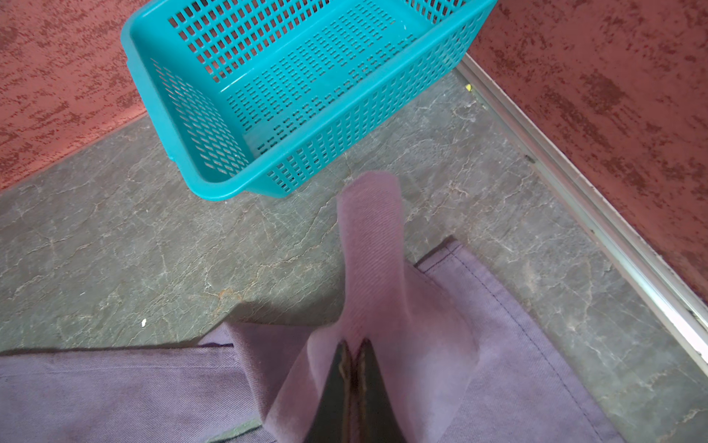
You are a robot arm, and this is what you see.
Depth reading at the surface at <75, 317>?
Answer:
About 290mm.
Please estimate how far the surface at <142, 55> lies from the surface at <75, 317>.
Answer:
About 288mm.
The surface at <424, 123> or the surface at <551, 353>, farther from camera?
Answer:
The surface at <424, 123>.
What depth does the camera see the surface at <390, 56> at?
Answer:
About 330mm.
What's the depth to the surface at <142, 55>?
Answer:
About 256mm.
